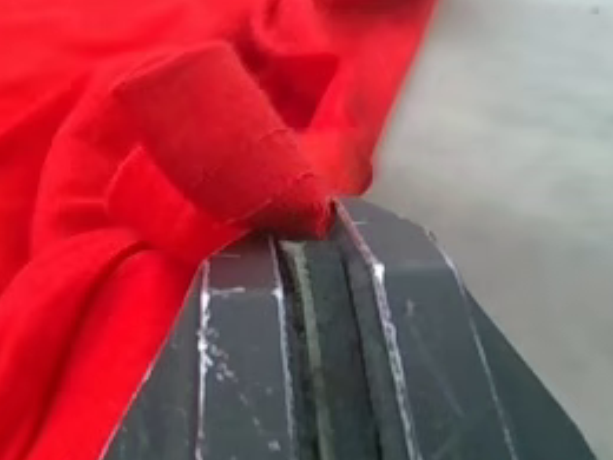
How much depth separates the spot at <562, 293> from the spot at <508, 76>? Answer: Around 0.101 m, I think.
How much depth separates the spot at <71, 284> from the spot at <496, 272>? Answer: Around 0.107 m, I think.
How much depth separates the spot at <154, 102> from the spot at <359, 116>? Answer: Around 0.219 m, I think.
Please verify whether the lens is less than 0.1 m from the spot at <574, 161>. Answer: No
Could you work out the distance between the spot at <562, 293> and the spot at <154, 102>? Answer: I get 0.195 m.
